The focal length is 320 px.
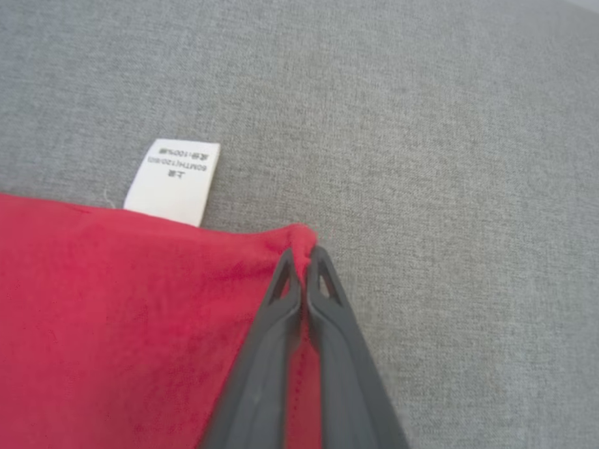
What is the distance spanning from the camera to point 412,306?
126 millimetres

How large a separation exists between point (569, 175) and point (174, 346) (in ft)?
0.676

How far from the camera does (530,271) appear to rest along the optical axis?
141 mm

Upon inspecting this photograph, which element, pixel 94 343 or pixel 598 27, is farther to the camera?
pixel 598 27

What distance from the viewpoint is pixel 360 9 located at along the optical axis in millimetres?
174

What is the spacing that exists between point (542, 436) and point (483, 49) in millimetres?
198

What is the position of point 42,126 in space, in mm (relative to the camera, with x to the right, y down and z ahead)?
(-98, -37, 126)

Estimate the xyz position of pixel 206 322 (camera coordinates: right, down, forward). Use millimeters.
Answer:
(-33, 35, 113)

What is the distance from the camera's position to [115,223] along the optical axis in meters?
0.119

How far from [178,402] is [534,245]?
0.545 ft

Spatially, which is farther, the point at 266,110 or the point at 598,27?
the point at 598,27

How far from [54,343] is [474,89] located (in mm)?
216

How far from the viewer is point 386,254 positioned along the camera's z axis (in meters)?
0.131

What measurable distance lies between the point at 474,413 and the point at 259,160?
0.135m

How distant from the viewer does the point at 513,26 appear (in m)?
0.195

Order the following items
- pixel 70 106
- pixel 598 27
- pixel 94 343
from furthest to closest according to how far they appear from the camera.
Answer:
pixel 598 27, pixel 70 106, pixel 94 343

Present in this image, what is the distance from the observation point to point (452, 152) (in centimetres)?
15.2

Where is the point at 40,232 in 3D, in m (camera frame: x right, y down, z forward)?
(-0.091, 0.003, 0.115)

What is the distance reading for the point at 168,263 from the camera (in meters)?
0.117

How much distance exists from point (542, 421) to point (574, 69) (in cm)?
20.6

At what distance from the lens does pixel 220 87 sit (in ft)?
0.469

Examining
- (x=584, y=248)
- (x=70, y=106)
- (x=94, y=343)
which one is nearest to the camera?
(x=94, y=343)

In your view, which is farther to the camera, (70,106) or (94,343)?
(70,106)
